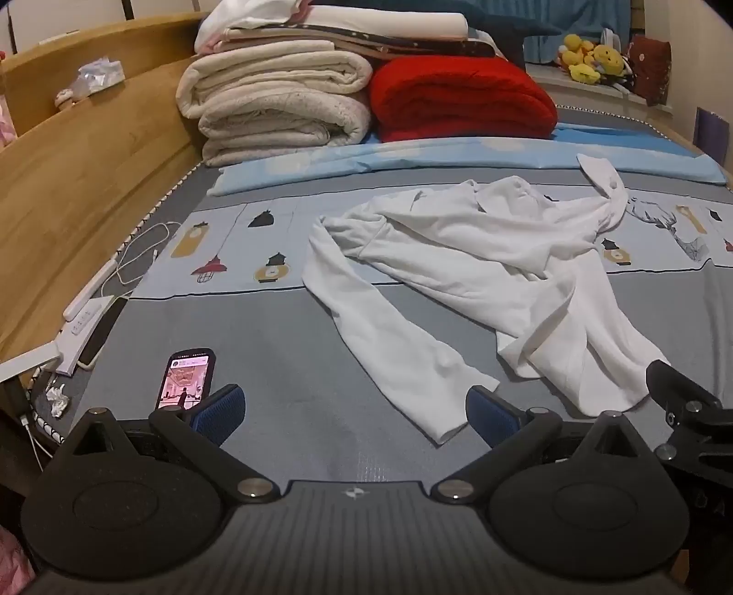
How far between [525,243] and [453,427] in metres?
0.310

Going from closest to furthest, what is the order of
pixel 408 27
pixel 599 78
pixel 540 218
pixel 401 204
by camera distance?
pixel 540 218, pixel 401 204, pixel 408 27, pixel 599 78

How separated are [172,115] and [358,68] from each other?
1.961 ft

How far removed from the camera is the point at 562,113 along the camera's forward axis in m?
1.054

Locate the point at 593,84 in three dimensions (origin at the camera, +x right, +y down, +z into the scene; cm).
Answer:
(108.9, -101.5, 102.7)

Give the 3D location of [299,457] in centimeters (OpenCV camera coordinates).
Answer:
(-6.0, 16.0, 33.2)

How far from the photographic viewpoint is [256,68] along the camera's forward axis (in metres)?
0.800

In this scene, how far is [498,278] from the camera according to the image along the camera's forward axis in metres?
0.443

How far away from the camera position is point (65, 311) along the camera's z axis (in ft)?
1.782

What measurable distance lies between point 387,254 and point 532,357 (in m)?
0.262

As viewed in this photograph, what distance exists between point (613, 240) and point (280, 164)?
83.2 centimetres

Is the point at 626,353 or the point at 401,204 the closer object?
the point at 626,353

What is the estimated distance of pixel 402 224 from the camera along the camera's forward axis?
53.5 cm

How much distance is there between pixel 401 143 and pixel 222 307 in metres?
0.656

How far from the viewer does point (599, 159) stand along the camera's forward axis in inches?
27.38

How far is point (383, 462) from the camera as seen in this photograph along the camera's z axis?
31.8 cm

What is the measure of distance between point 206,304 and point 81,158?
1.736 feet

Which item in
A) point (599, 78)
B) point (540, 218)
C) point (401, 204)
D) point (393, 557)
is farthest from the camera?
point (599, 78)

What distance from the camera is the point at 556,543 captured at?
1.56 inches

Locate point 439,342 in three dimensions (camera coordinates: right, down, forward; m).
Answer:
(0.099, 0.044, 0.400)

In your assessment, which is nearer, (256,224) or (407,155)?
(256,224)

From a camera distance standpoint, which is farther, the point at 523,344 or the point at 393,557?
the point at 523,344

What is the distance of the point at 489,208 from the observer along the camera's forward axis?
0.575m
